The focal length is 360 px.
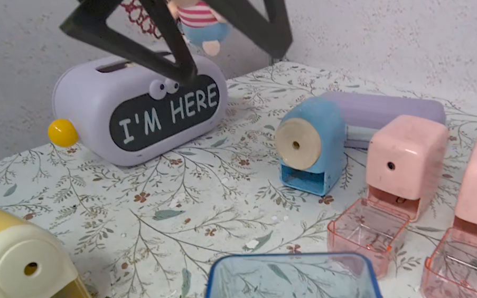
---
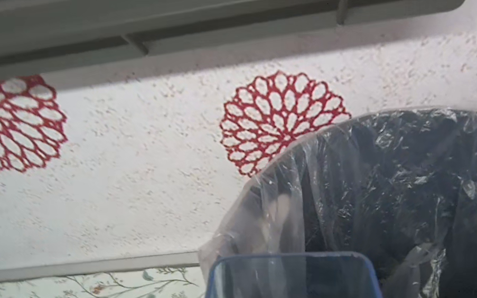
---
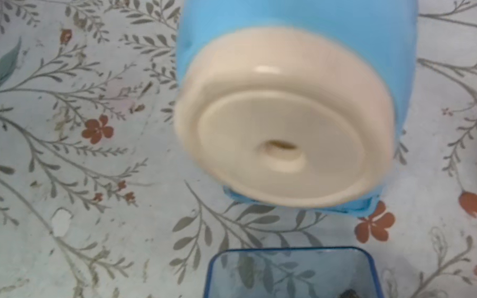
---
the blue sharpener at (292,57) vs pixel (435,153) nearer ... blue sharpener at (292,57)
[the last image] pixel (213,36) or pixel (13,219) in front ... pixel (213,36)
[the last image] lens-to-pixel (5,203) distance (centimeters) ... 16.6
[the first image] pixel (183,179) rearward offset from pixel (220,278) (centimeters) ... 31.5
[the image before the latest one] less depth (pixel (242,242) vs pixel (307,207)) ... pixel (242,242)
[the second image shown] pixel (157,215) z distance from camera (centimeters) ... 56.8
